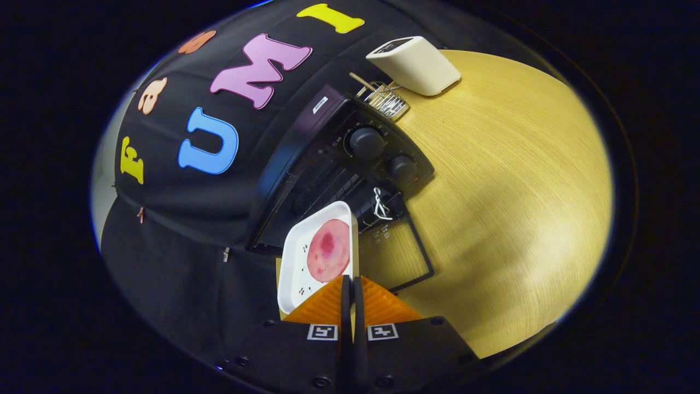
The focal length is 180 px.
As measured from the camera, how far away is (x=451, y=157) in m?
0.265

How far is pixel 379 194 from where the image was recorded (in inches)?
10.15

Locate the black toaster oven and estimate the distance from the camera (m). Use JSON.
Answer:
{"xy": [338, 164], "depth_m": 0.204}

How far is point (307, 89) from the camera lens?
55.4cm

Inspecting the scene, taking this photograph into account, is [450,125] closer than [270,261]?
Yes

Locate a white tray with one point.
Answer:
[301,255]

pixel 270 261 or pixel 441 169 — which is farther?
pixel 270 261

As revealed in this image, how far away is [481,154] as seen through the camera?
0.221 meters

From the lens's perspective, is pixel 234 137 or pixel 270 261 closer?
pixel 234 137

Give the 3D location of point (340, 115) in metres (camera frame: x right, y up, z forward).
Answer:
(-0.014, 0.102, 0.160)

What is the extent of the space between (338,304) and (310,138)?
17.5 centimetres

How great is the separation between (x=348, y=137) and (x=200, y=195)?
0.934 metres

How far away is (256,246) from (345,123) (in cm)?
28.9

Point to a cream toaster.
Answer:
(415, 64)

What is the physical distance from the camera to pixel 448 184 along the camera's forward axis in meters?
0.257

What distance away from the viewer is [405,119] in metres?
0.390

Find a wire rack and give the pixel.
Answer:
(387,101)

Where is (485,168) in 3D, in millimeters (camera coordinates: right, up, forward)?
(197, 62, 211)

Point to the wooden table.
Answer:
(509, 208)

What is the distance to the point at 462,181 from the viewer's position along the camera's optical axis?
0.779 feet

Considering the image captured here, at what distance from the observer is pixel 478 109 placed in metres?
0.235

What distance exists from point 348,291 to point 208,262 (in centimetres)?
89.1
